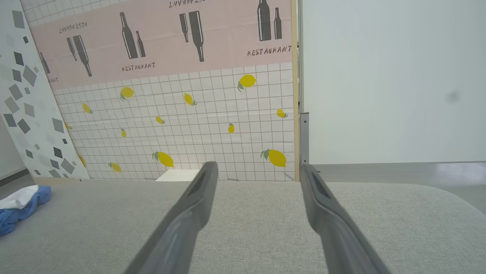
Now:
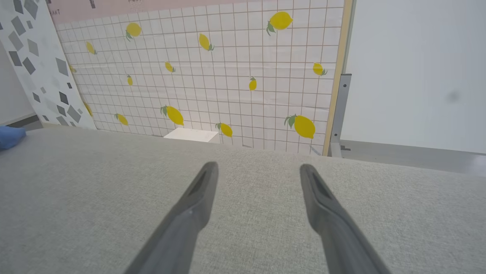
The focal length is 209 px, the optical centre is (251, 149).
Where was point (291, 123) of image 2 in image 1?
[266, 156]
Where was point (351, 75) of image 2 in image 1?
[308, 113]
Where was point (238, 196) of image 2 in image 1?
[228, 214]
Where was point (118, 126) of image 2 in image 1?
[112, 174]
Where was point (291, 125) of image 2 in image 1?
[266, 157]
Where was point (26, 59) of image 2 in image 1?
[21, 120]
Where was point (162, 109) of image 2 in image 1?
[153, 154]
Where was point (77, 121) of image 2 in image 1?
[70, 173]
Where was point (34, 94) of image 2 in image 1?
[27, 151]
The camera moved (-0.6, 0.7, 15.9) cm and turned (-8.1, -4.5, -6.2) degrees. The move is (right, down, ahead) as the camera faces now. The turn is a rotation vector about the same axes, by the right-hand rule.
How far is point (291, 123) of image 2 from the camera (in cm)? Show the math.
Match in image 1: (266, 156)
Lens distortion: small
Without the rotation = (266, 156) rotated by (8.1, 4.5, 6.2) degrees = (283, 129)
Disparity in x = 283 - 291 = -8 px, too small to triangulate
Depth ≈ 81.1 cm
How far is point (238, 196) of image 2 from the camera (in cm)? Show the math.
Match in image 1: (228, 214)
Lens distortion: small
Without the rotation = (228, 214) rotated by (8.1, 4.5, 6.2) degrees = (240, 181)
Disparity in y = 181 - 196 = -15 px
Pixels from centre = 181 - 149 = 32 px
Depth = (focal length * move down - pixels from centre * move ahead) / disparity = (209 * 0.7 - 32 * 15.9) / (-15) = (146.3 - 508.8) / (-15) = -362.5 / (-15) = 24.2 cm
